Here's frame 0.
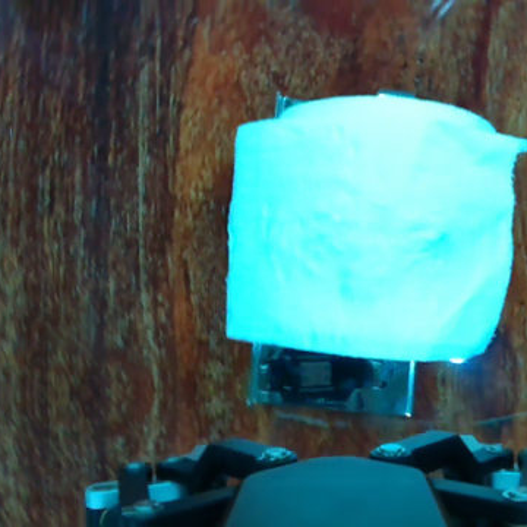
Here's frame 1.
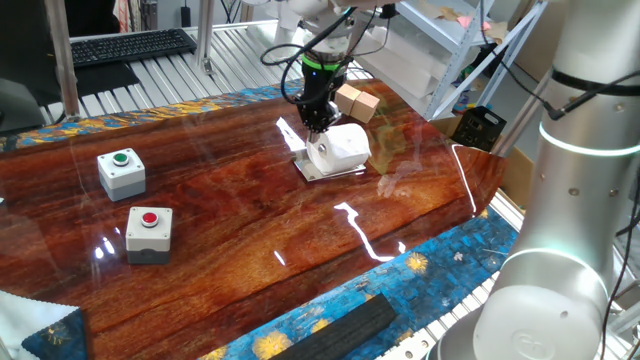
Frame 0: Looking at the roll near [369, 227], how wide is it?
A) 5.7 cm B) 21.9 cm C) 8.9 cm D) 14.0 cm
D)
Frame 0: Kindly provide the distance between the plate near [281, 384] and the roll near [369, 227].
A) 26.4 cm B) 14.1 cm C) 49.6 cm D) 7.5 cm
B)
